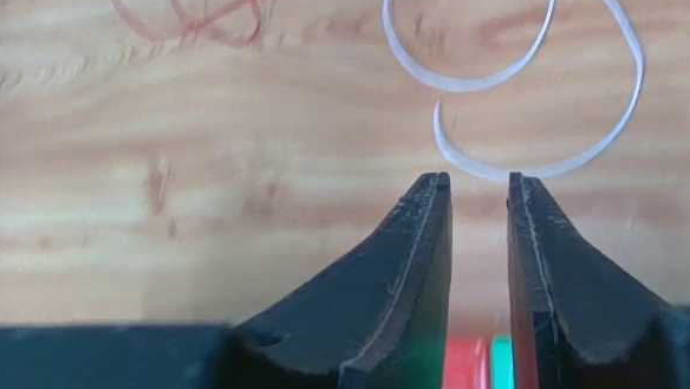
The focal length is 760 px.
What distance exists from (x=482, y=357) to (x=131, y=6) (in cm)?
37.8

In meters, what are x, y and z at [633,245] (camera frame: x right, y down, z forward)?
(0.137, 0.025, 0.349)

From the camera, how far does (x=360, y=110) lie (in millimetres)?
441

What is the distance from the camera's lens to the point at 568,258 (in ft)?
0.319

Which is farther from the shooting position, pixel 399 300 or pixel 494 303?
pixel 494 303

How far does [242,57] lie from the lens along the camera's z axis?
0.494m

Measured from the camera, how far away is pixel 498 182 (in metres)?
0.390

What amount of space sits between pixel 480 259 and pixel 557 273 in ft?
0.997

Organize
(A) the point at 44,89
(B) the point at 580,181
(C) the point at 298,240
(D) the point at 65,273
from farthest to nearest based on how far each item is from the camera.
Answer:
(A) the point at 44,89 > (D) the point at 65,273 > (C) the point at 298,240 > (B) the point at 580,181

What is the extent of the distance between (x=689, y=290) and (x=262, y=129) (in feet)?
0.869

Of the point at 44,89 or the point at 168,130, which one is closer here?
the point at 168,130

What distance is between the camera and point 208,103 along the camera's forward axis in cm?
50.5

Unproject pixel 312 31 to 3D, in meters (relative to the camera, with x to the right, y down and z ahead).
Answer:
(-0.018, -0.099, 0.466)

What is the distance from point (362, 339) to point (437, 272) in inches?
1.86

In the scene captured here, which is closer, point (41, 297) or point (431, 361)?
point (431, 361)

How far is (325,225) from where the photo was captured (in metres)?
0.446

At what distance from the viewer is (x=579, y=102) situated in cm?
36.9

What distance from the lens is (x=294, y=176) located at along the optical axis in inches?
18.17

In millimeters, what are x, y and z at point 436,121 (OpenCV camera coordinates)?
(51, -40, 412)

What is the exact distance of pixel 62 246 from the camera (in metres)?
0.562

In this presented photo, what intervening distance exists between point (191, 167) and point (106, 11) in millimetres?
148

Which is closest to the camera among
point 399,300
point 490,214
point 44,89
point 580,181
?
point 399,300
